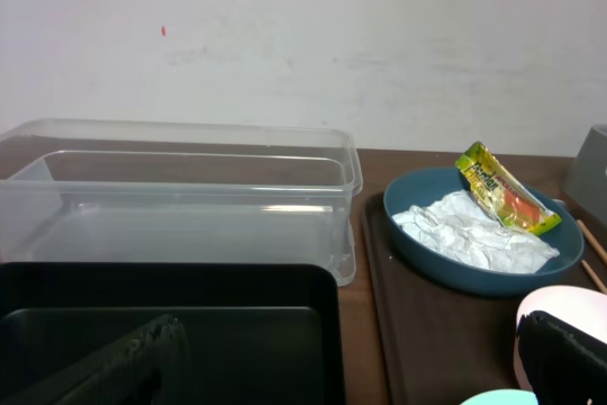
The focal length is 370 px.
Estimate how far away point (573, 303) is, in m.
0.29
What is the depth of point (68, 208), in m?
0.27
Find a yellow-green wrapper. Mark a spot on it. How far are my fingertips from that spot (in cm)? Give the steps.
Where the fingertips would meet: at (346, 332), depth ≈ 9.5 cm
Yellow-green wrapper: at (499, 194), depth ≈ 43.7 cm
Ahead = object depth - fingertip depth = 43.7 - 9.5 = 34.2 cm
Right of the fingertips ≈ 18.0 cm
Down from the fingertips ≈ -4.4 cm
Total distance = √(ahead² + right² + down²) = √(34.2² + 18.0² + (-4.4)²) = 38.9 cm
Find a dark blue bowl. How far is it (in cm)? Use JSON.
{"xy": [460, 276], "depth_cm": 32.5}
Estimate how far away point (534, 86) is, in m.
0.60
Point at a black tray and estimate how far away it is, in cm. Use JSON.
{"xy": [213, 286], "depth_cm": 30.1}
